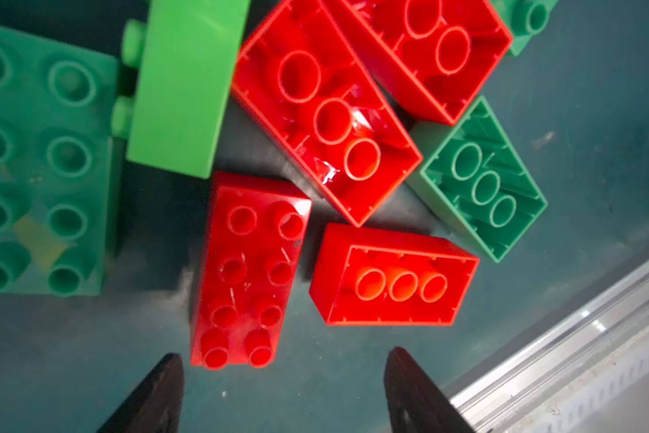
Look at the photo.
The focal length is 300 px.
Input: Counting sideways only, which of the light green brick at <193, 40> or the upturned red brick at <395, 274> sits farther from the left side of the frame?
A. the upturned red brick
B. the light green brick
Output: A. the upturned red brick
Input: Would it be incorrect to say the upturned red brick at <395, 274> sits farther from the lens than the light green brick at <193, 40>?
A. no
B. yes
Output: A. no
Input: Were both items moved onto the same ray from the camera without changing their distances, which would be the occluded one, the light green brick at <193, 40> or the upturned red brick at <395, 274>?
A. the upturned red brick
B. the light green brick
Output: A. the upturned red brick
Input: Would a gripper nudging the light green brick at <193, 40> straight to the image's vertical midline push it left or right?
A. right
B. left
Output: A. right
Input: Moving your eyes upward from the bottom of the picture, which do you hit first: the light green brick at <193, 40> or the upturned red brick at <395, 274>?
A. the light green brick
B. the upturned red brick
Output: B. the upturned red brick
